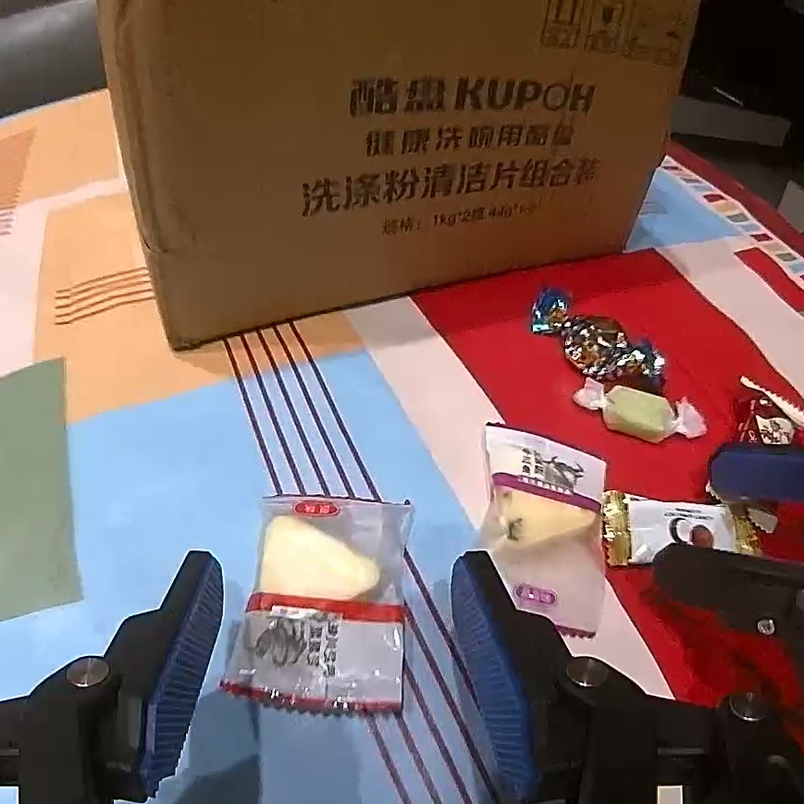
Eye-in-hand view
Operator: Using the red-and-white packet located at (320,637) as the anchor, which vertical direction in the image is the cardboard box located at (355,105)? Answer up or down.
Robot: up
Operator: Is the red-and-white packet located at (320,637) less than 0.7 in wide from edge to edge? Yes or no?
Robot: no
